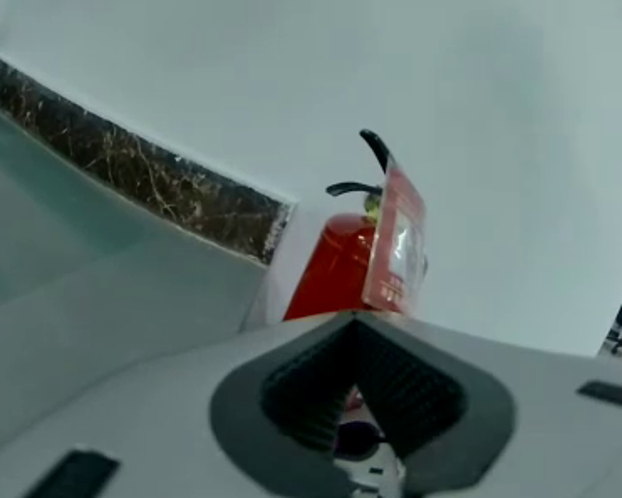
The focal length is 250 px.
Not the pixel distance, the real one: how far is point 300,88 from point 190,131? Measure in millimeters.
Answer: 172mm.
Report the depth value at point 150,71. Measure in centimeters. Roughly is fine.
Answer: 30cm.
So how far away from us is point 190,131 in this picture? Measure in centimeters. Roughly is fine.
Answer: 33cm.
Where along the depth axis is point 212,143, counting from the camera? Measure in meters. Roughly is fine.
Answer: 0.33m.
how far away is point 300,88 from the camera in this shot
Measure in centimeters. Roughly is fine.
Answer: 31cm.
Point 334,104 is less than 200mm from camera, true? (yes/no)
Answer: No.
